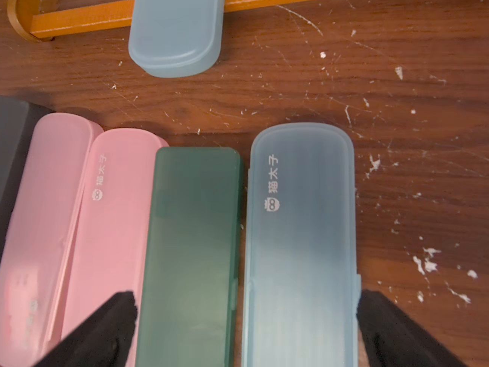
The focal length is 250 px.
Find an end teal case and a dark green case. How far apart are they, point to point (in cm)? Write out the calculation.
End teal case: pixel (301, 276), depth ≈ 17.1 cm
Dark green case: pixel (193, 241), depth ≈ 19.0 cm
Offset in the image plane ≈ 7.8 cm
Depth offset = 19.0 − 17.1 = 1.9 cm
Straight-line distance = √(offset in the image plane² + depth offset²) = √(7.8² + 1.9²) = 8.0 cm
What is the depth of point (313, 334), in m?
0.164
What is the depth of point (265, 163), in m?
0.190
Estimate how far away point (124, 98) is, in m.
0.262
